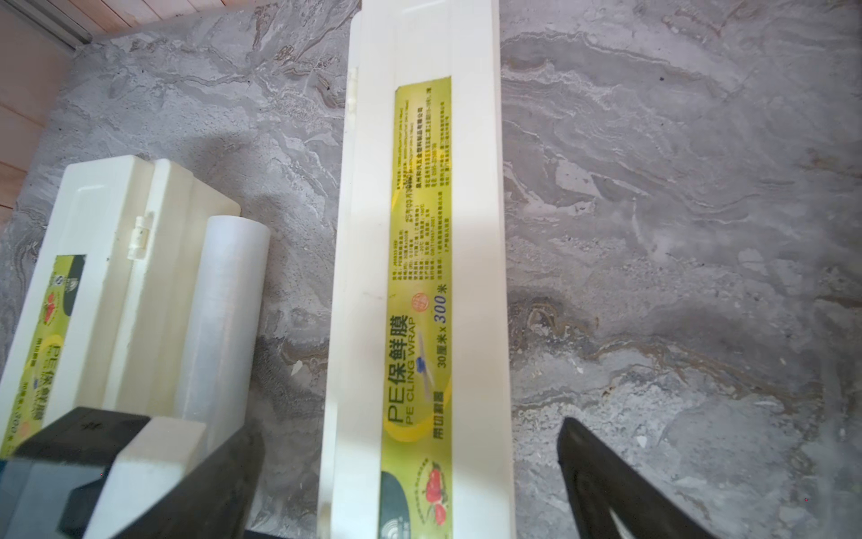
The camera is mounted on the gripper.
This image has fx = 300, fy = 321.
For the next grasp on the plastic wrap roll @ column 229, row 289, shift left or shift right?
=> Left.
How far ahead along the tool axis is the plastic wrap roll from the TCP?
=> About 13.9 cm.
